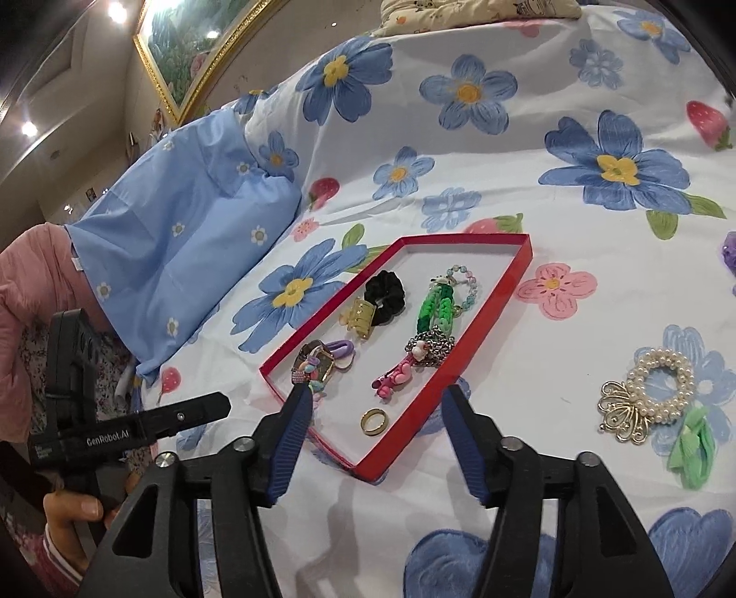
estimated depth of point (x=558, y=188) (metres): 0.322
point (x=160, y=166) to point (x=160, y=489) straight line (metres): 0.977
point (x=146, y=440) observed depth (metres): 0.103
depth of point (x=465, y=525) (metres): 0.109
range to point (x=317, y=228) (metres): 0.627
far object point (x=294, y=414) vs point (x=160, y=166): point (x=160, y=166)
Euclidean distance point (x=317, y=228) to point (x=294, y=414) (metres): 0.590
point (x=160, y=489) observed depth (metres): 0.049
